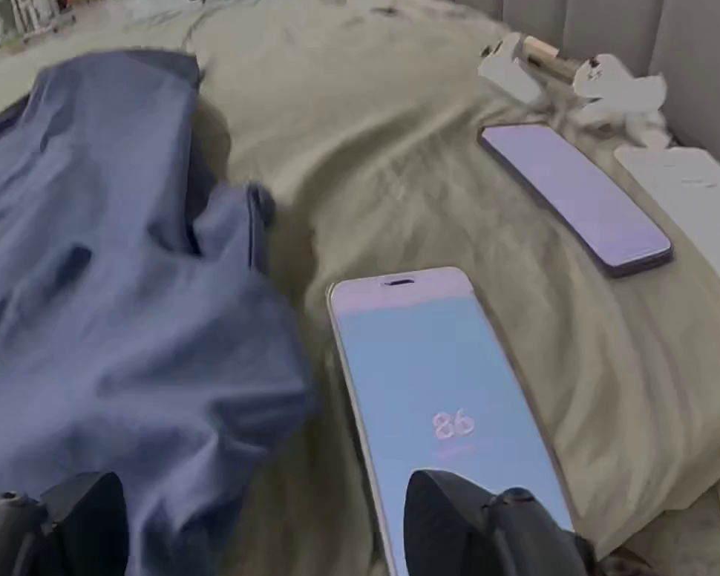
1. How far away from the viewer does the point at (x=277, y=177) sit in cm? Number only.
27.1
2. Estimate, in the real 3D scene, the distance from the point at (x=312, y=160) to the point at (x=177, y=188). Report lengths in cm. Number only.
9.8
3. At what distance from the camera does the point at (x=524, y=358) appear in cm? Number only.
18.5
